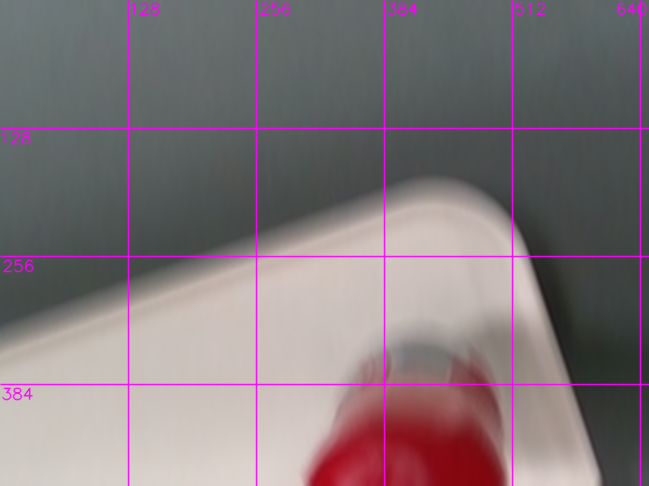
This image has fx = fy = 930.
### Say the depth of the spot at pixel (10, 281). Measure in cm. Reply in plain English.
Along the camera's viewing axis, the spot at pixel (10, 281) is 37.7 centimeters out.

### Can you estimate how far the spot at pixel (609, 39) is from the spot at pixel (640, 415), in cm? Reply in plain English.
The spot at pixel (609, 39) lies at a distance from the spot at pixel (640, 415) of about 13.3 centimeters.

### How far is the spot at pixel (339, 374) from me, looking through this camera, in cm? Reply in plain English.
From the look of it, the spot at pixel (339, 374) is 34.2 centimeters from the camera.

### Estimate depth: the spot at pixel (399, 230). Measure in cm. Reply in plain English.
From the look of it, the spot at pixel (399, 230) is 33.6 centimeters from the camera.

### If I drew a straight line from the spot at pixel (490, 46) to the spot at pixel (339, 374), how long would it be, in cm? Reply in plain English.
The distance from the spot at pixel (490, 46) to the spot at pixel (339, 374) is 13.1 centimeters.

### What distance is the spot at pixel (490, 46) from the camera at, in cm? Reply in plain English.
Seen from the camera, the spot at pixel (490, 46) lies at a depth of 33.0 centimeters.

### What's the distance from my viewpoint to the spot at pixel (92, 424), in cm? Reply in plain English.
Along the camera's viewing axis, the spot at pixel (92, 424) is 36.7 centimeters out.

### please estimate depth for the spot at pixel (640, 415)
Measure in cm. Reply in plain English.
The camera is separated from the spot at pixel (640, 415) by 31.4 centimeters.

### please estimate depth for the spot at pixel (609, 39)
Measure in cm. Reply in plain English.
The distance between the camera and the spot at pixel (609, 39) comes out to 32.0 centimeters.

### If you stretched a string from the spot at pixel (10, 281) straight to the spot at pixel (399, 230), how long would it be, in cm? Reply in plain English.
The estimated distance from the spot at pixel (399, 230) to the spot at pixel (10, 281) is 15.6 centimeters.

